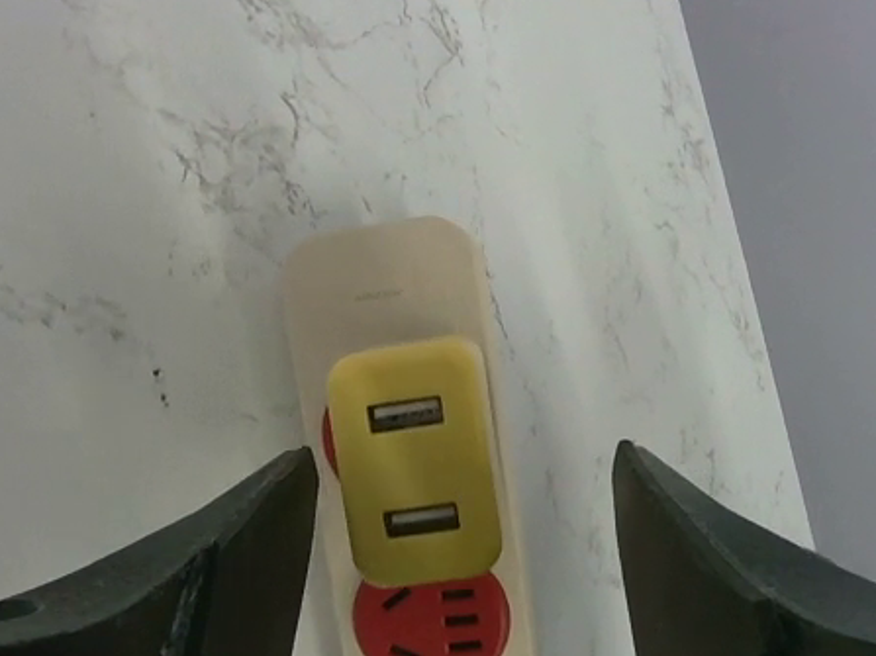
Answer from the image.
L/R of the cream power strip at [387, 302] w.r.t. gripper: left
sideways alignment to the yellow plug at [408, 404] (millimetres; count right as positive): -9
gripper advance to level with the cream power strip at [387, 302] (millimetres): 38
